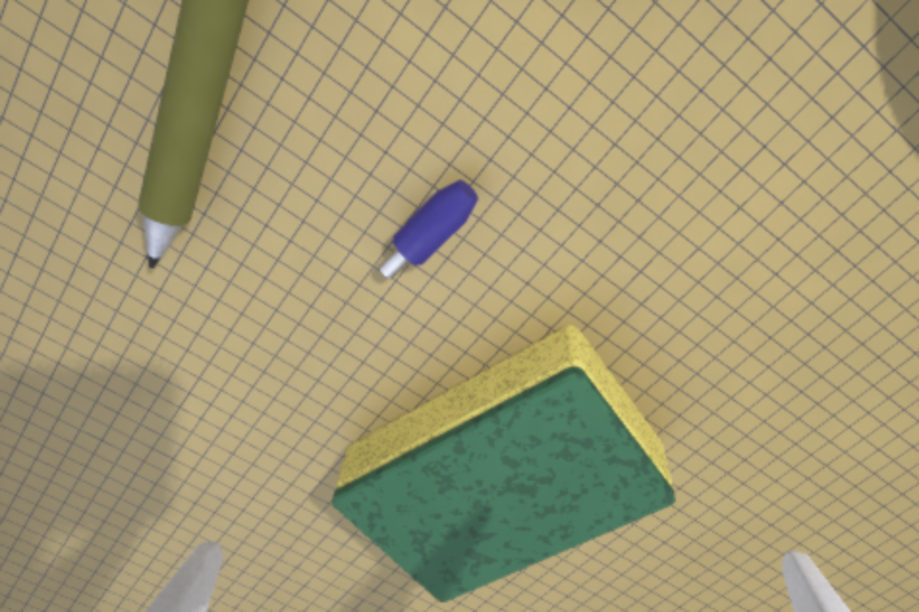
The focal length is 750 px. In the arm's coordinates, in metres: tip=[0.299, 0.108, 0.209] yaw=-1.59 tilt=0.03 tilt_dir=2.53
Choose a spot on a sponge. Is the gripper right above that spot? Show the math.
Sponge: pixel (506, 470)
Spot straight below the gripper: (511, 226)
Error right in the picture ≈ -0.001 m
Error up in the picture ≈ -0.070 m
Picture right, in the arm's axes = (cos(yaw), sin(yaw)) = (cos(-1.59), sin(-1.59)) = (-0.019, -1.000)
Picture up, in the arm's axes = (-sin(yaw), cos(yaw)) = (1.000, -0.019)
Move = error right × picture right + error up × picture up = -0.001 × (-0.019, -1.000) + (-0.070) × (1.000, -0.019) = (-0.070, 0.002) m
Goal = tip + move = (0.299, 0.108) + (-0.070, 0.002) = (0.229, 0.110) m
Length of the move = √((-0.070)² + 0.002²) = 0.070 m
Lined up (within 0.02 m)? 0.070 ≥ 0.02, so no
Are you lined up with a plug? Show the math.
Plug: pixel (431, 226)
Spot straight below the gripper: (511, 226)
Error right in the picture ≈ -0.023 m
Error up in the picture ≈ 0.006 m
Picture right, in the arm's axes = (cos(yaw), sin(yaw)) = (cos(-1.59), sin(-1.59)) = (-0.019, -1.000)
Picture up, in the arm's axes = (-sin(yaw), cos(yaw)) = (1.000, -0.019)
Move = error right × picture right + error up × picture up = -0.023 × (-0.019, -1.000) + 0.006 × (1.000, -0.019) = (0.006, 0.023) m
Goal = tip + move = (0.299, 0.108) + (0.006, 0.023) = (0.305, 0.131) m
Length of the move = √(0.006² + 0.023²) = 0.024 m
Lined up (within 0.02 m)? 0.024 ≥ 0.02, so no
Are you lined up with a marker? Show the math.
Marker: pixel (190, 109)
Spot straight below the gripper: (511, 226)
Error right in the picture ≈ -0.084 m
Error up in the picture ≈ 0.038 m
Picture right, in the arm's axes = (cos(yaw), sin(yaw)) = (cos(-1.59), sin(-1.59)) = (-0.019, -1.000)
Picture up, in the arm's axes = (-sin(yaw), cos(yaw)) = (1.000, -0.019)
Move = error right × picture right + error up × picture up = -0.084 × (-0.019, -1.000) + 0.038 × (1.000, -0.019) = (0.040, 0.083) m
Goal = tip + move = (0.299, 0.108) + (0.040, 0.083) = (0.339, 0.191) m
Length of the move = √(0.040² + 0.083²) = 0.092 m
Lined up (within 0.02 m)? 0.092 ≥ 0.02, so no
